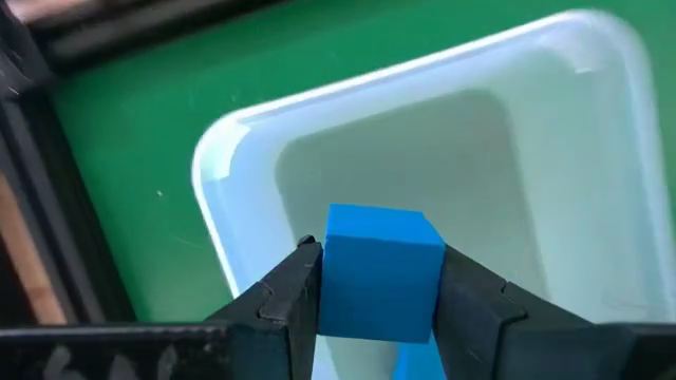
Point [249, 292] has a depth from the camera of 69 mm.
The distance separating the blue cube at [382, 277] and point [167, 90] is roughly 143 mm.
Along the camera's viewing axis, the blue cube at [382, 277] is 84 mm out.
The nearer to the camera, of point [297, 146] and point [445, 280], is point [445, 280].
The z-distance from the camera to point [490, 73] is 154 mm.
